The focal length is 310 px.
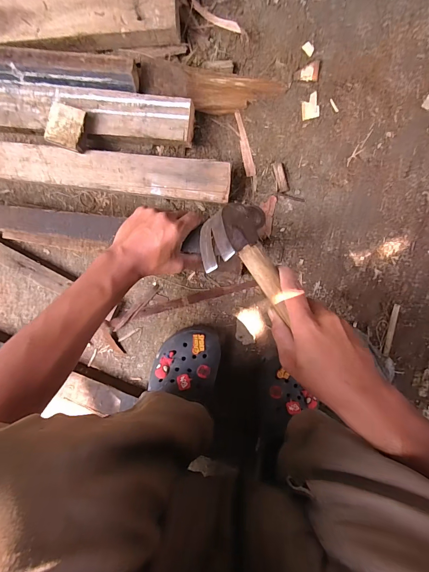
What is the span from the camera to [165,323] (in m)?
0.555

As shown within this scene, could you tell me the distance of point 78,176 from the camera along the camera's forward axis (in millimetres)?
490

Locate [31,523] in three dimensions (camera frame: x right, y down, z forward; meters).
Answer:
(-0.067, 0.087, 0.114)

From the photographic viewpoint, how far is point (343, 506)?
0.258m

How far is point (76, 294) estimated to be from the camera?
0.352 m

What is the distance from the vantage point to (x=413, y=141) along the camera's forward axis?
50.0 centimetres

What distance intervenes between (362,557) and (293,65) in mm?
608

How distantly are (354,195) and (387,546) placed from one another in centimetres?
46.0

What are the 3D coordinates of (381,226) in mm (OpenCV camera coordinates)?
(279, -99, 522)

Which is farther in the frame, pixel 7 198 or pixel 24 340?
pixel 7 198

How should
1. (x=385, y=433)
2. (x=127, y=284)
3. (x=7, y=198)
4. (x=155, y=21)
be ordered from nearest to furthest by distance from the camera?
(x=385, y=433)
(x=127, y=284)
(x=155, y=21)
(x=7, y=198)

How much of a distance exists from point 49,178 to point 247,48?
37.8cm

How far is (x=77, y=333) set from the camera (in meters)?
0.338

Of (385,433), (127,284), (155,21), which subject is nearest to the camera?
(385,433)

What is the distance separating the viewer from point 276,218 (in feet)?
1.751

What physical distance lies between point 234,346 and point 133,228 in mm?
272

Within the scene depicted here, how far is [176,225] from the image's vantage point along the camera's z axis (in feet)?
1.273

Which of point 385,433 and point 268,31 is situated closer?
point 385,433

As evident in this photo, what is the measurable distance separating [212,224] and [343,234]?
0.306 meters

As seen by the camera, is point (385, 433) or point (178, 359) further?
point (178, 359)

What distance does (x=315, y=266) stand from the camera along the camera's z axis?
1.747 feet

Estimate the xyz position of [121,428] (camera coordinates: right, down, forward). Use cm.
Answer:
(-6.7, 10.2, 22.2)

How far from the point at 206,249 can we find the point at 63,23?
0.445 metres
